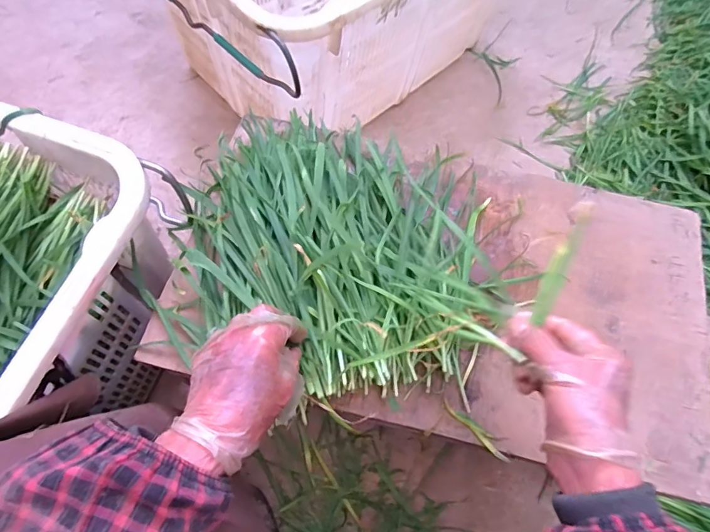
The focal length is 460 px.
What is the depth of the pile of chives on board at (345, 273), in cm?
49.9
